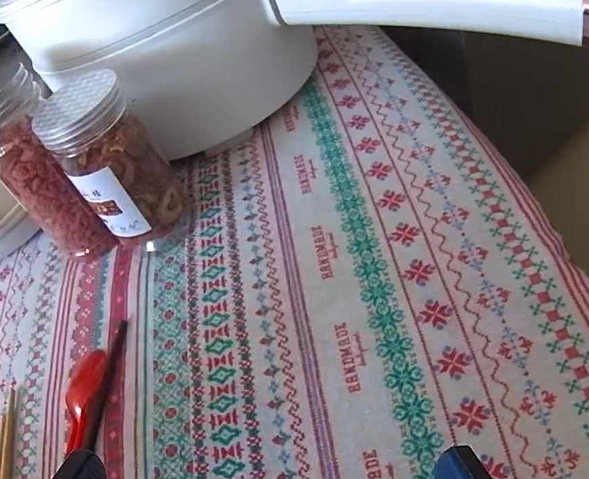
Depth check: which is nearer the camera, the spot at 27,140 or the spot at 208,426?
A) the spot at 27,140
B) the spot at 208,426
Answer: B
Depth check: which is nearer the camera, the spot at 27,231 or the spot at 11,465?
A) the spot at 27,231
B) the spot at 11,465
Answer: B
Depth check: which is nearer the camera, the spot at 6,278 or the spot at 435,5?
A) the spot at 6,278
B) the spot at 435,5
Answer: B
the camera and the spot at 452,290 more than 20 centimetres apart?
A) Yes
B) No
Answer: A
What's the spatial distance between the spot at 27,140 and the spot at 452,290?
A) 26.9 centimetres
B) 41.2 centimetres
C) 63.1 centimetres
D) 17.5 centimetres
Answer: A
